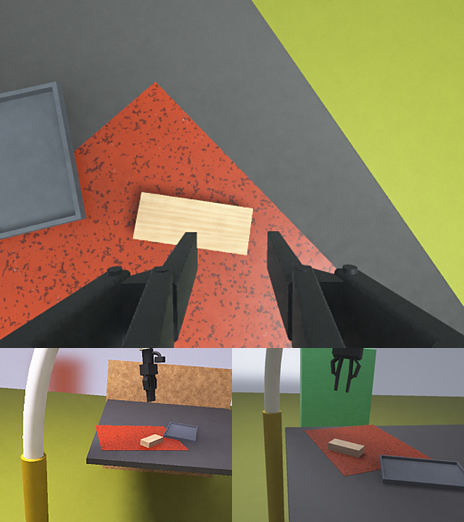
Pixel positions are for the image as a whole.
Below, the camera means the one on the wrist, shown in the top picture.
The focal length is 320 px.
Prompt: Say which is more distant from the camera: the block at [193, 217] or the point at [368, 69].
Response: I'd go with the point at [368, 69].

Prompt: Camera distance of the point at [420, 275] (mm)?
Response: Roughly 364 millimeters.

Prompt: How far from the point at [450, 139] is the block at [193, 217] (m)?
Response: It's about 1.096 meters.

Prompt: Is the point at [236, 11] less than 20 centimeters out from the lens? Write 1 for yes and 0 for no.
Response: 0

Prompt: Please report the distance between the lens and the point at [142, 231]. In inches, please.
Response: 13.1 inches from the camera.

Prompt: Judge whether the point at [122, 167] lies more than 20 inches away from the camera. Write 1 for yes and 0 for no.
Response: 0

